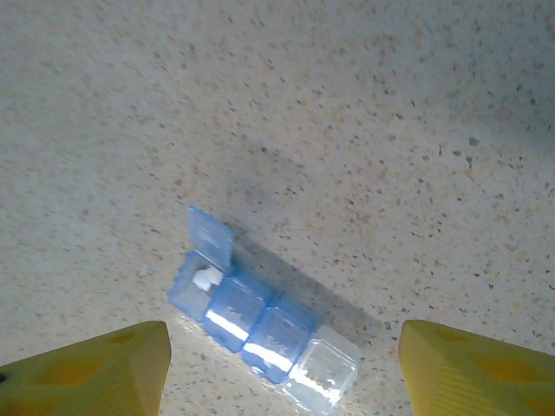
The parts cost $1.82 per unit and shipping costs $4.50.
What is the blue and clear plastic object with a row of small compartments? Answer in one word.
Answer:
Pillbox
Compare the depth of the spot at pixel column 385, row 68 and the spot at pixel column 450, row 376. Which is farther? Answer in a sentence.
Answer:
Comparing the spot at pixel column 450, row 376 and the spot at pixel column 385, row 68, the more distant object is the spot at pixel column 385, row 68.
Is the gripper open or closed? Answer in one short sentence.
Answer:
The gripper is open.
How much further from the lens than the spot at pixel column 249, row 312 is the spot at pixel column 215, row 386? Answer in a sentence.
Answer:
The extra depth of the spot at pixel column 215, row 386 over the spot at pixel column 249, row 312 is 3.8 cm.
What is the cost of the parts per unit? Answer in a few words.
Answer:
$1.82 per unit
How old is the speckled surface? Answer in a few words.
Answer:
Can't tell from the photo.
